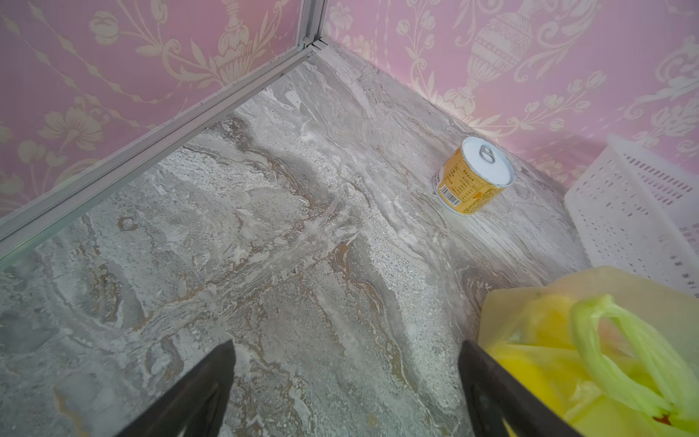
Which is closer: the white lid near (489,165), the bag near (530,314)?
the bag
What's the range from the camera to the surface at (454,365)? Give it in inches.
8.7 in
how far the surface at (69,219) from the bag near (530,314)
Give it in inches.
14.2 in
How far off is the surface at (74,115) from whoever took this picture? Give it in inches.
8.6 in
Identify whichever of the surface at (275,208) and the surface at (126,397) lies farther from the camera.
the surface at (275,208)
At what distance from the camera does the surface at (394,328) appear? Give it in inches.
8.7 in
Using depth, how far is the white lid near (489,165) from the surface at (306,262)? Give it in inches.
9.7 in
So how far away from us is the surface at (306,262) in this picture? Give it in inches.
8.9 in
